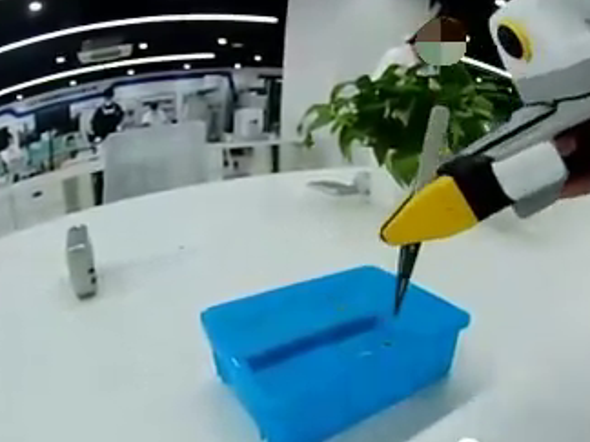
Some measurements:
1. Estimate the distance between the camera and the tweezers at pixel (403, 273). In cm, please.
About 20.6cm from the camera.
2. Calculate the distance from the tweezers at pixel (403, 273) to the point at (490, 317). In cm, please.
Close to 21.3cm.
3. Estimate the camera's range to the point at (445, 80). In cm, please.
67.8cm or so.
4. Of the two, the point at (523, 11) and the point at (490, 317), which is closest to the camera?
The point at (523, 11) is closer.
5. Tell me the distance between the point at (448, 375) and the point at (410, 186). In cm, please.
About 49.9cm apart.
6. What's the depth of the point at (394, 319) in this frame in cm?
I'd estimate 32.3cm.
